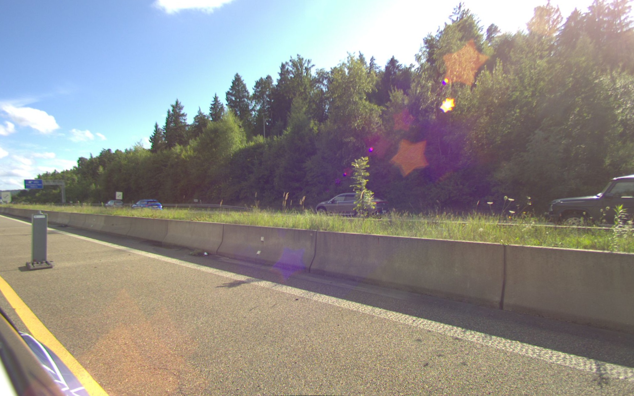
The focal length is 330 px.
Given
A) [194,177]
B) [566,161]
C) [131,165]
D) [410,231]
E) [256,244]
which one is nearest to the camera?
[410,231]

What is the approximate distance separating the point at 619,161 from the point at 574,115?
423cm

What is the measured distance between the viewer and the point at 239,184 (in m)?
47.1

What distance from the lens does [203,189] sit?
5276 cm

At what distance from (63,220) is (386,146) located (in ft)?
82.0

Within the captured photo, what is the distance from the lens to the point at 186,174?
180 feet

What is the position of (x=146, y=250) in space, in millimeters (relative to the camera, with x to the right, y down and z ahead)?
(-5113, 1600, 10160)

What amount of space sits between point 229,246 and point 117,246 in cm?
513

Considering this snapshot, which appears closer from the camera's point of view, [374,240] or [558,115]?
[374,240]

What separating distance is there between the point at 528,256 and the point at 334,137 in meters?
29.3

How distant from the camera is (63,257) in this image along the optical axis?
359 inches

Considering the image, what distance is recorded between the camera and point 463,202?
26.1 m

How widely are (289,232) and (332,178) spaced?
89.1ft

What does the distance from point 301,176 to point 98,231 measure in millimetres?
23833

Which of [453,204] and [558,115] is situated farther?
[453,204]

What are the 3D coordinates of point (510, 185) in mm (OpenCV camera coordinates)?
(13598, -746, 22516)

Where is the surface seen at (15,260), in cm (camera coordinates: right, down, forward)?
(-778, 163, 864)

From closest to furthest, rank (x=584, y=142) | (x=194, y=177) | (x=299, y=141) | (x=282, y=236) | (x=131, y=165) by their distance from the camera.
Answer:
1. (x=282, y=236)
2. (x=584, y=142)
3. (x=299, y=141)
4. (x=194, y=177)
5. (x=131, y=165)

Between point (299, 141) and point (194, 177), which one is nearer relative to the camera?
point (299, 141)

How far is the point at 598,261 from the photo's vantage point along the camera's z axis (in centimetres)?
391

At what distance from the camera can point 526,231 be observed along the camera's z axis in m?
5.24

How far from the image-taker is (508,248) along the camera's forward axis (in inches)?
179

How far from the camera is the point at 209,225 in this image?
9.69m
